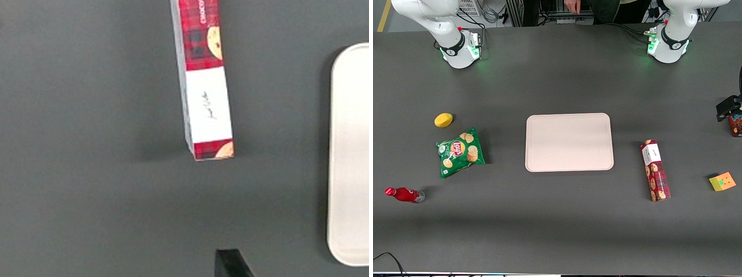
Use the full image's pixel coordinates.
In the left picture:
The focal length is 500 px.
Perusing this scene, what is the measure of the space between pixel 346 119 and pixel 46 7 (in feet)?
1.210

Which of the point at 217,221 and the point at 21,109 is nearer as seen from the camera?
the point at 21,109

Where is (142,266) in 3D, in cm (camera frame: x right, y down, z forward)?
(-5.3, 15.5, 61.8)

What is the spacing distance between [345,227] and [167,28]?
0.320 meters

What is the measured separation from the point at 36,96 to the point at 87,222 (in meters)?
0.164

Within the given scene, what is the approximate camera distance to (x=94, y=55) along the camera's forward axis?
1.810 ft

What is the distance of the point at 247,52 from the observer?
1.893 feet

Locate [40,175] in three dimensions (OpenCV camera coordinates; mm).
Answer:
(-171, 44, 574)

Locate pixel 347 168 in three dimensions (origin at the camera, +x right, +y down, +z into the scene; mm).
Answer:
(188, 34, 625)

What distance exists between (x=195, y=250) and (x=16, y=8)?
358 millimetres

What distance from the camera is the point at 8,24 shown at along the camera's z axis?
528 millimetres

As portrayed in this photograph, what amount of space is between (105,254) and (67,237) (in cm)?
5.1

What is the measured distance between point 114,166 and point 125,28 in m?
0.162

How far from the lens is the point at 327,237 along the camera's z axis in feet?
2.091

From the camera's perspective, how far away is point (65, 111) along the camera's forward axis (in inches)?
22.09

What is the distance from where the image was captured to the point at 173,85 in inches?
22.56

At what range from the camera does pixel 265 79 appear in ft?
1.927

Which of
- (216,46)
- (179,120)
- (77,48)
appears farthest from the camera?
(179,120)

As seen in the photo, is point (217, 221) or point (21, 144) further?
point (217, 221)

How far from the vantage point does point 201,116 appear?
0.497 m

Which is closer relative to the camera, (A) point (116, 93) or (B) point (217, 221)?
(A) point (116, 93)

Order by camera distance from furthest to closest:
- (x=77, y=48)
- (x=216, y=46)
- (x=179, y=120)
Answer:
(x=179, y=120)
(x=77, y=48)
(x=216, y=46)

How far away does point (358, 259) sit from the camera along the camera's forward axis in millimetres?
647
